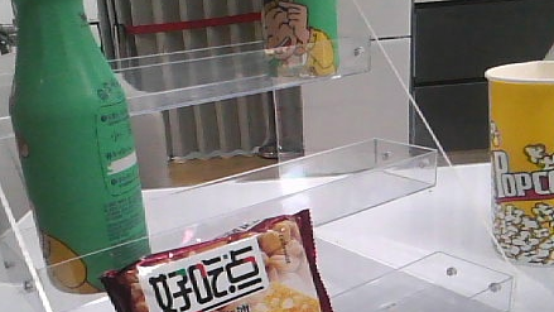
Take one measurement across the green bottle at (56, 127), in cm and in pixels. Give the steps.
Actual span ≈ 6.2 cm
Edges: (16, 136), (127, 112)
Span in the image = √((127 - 16)² + (136 - 112)²) = 114 px
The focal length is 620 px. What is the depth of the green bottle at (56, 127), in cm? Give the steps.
Distance from the camera = focal length × actual span / span in the image = 620 × 6.2 / 114 = 33.7 cm
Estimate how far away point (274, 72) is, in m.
0.52
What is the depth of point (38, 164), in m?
0.35
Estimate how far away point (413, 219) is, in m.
0.74
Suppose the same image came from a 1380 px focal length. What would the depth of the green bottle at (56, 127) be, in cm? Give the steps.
Distance from the camera = focal length × actual span / span in the image = 1380 × 6.2 / 114 = 75.1 cm
